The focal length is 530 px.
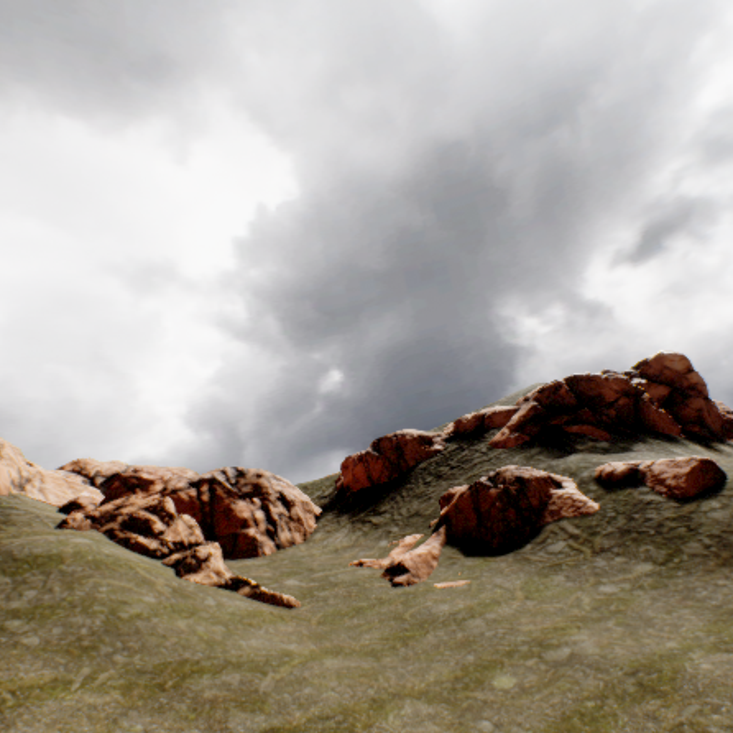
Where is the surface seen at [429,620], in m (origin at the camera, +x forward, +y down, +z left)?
(16.24, 8.14, -2.04)

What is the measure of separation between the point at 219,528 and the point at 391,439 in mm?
13903

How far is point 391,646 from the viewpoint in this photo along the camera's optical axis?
1461 cm

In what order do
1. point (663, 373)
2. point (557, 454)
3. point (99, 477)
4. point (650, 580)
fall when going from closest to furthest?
point (650, 580), point (557, 454), point (663, 373), point (99, 477)

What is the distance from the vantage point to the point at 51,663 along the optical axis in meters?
12.3

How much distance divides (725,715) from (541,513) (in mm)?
13841

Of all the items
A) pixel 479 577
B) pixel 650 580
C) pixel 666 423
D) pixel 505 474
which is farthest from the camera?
pixel 666 423

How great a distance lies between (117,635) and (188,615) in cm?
233

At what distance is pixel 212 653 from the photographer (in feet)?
44.4

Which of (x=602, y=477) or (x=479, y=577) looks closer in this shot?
(x=479, y=577)

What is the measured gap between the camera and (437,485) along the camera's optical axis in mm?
31555

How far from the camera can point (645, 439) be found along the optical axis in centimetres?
2964

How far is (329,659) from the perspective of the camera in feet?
44.6

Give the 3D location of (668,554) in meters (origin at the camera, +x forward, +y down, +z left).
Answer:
(17.61, 6.66, -10.55)

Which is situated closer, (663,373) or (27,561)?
(27,561)

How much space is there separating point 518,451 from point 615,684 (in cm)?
1968

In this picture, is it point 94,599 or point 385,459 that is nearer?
point 94,599

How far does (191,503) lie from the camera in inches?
1166

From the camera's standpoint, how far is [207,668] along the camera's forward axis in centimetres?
1272

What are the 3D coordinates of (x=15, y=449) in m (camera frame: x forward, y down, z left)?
(54.03, 8.69, 35.06)

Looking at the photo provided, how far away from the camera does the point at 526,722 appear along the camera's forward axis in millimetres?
10225

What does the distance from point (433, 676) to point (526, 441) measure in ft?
66.2

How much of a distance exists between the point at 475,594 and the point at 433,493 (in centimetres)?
1263
